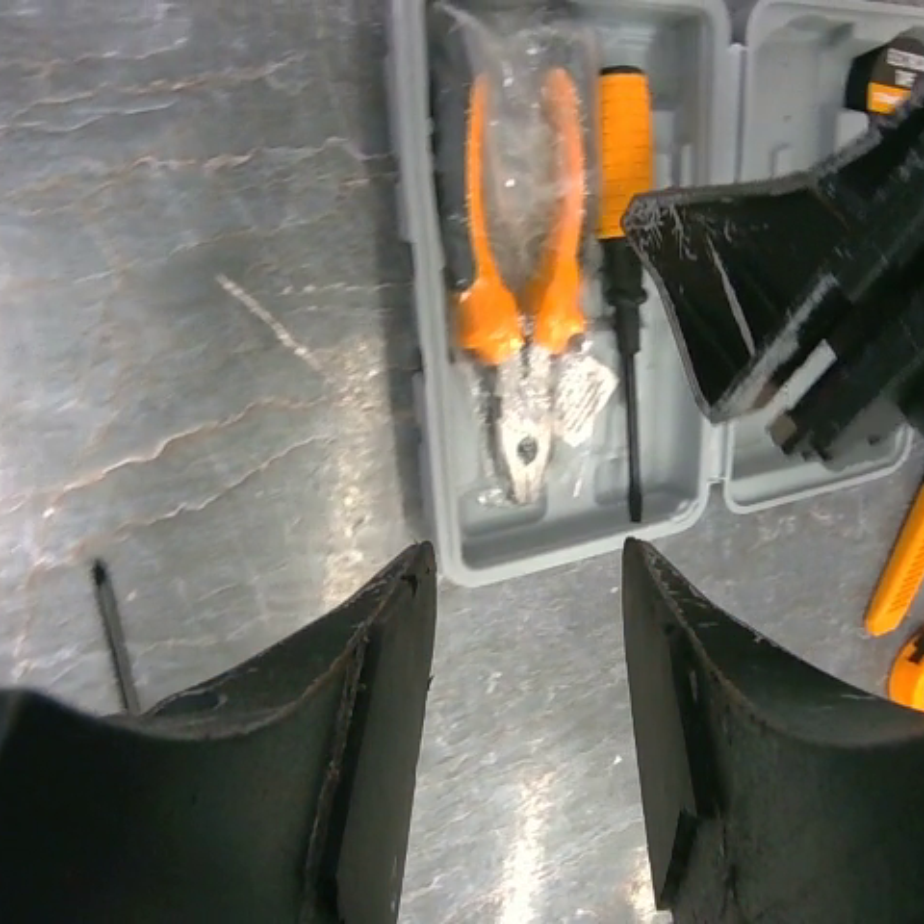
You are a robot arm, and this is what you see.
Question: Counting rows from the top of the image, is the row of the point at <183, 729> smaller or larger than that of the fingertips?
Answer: The row number is larger for the point at <183, 729>.

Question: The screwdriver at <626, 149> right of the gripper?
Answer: Yes

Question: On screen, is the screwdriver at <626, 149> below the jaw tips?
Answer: No.

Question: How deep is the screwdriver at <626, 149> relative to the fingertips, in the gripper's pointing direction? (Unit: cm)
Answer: 16.4 cm from the fingertips.

